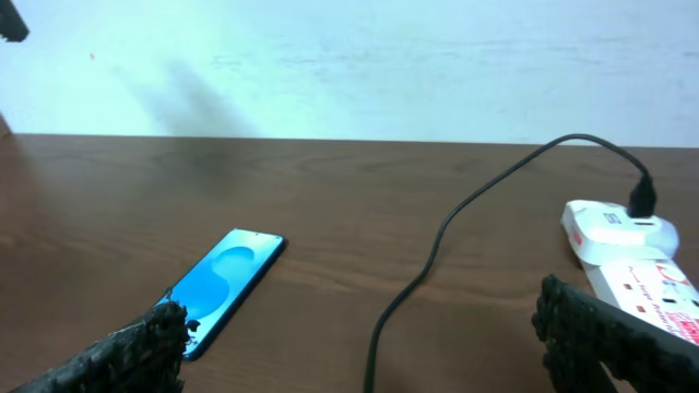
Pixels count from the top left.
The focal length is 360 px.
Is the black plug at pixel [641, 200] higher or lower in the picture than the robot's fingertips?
higher
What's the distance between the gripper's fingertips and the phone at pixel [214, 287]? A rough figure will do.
roughly 27 centimeters
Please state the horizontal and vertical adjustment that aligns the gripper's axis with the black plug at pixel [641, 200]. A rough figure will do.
right 24 centimeters and down 5 centimeters
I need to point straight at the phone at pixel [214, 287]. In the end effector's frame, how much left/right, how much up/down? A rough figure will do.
left 12 centimeters and down 14 centimeters
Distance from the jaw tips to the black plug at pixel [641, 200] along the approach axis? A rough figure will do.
roughly 18 centimeters
